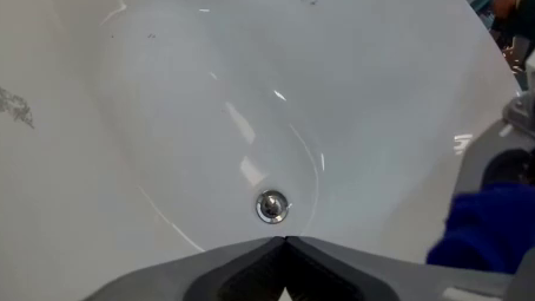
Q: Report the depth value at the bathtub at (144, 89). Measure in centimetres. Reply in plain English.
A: The bathtub at (144, 89) is at a depth of 32.8 centimetres.
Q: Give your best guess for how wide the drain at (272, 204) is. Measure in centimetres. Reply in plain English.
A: The true width of the drain at (272, 204) is 6.4 centimetres.
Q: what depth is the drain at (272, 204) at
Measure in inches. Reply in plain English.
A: Relative to the camera, the drain at (272, 204) sits at a depth of 13.7 inches.
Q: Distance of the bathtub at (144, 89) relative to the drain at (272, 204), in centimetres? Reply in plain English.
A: The 3D distance between the drain at (272, 204) and the bathtub at (144, 89) comes to 38.8 centimetres.
